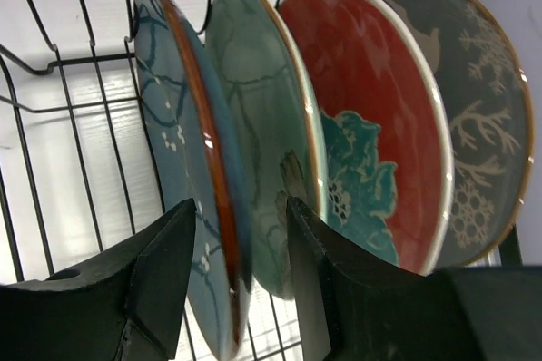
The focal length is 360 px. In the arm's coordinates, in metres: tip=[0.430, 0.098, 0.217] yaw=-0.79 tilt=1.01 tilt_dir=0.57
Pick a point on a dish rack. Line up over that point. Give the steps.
Dish rack: pixel (8, 170)
Spot straight below the gripper: (240, 205)
Error right in the picture ≈ -0.137 m
Error up in the picture ≈ 0.026 m
Picture right, in the arm's axes = (cos(yaw), sin(yaw)) = (cos(-0.79), sin(-0.79)) = (0.704, -0.710)
Picture up, in the arm's axes = (-sin(yaw), cos(yaw)) = (0.710, 0.704)
Move = error right · picture right + error up · picture up = -0.137 · (0.704, -0.710) + 0.026 · (0.710, 0.704) = (-0.078, 0.116) m
Goal = tip + move = (0.430, 0.098) + (-0.078, 0.116) = (0.352, 0.214) m
Distance to move = √((-0.078)² + 0.116²) = 0.140 m
Already lined up (within 0.02 m)? 0.140 ≥ 0.02, so no
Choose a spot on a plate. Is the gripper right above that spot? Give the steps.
Plate: pixel (470, 54)
Spot straight below the gripper: (240, 205)
Error right in the picture ≈ 0.130 m
Error up in the picture ≈ 0.080 m
Picture right, in the arm's axes = (cos(yaw), sin(yaw)) = (cos(-0.79), sin(-0.79)) = (0.704, -0.710)
Picture up, in the arm's axes = (-sin(yaw), cos(yaw)) = (0.710, 0.704)
Move = error right · picture right + error up · picture up = 0.130 · (0.704, -0.710) + 0.080 · (0.710, 0.704) = (0.148, -0.036) m
Goal = tip + move = (0.430, 0.098) + (0.148, -0.036) = (0.578, 0.062) m
Distance to move = √(0.148² + (-0.036)²) = 0.152 m
Lined up (within 0.02 m)? 0.152 ≥ 0.02, so no
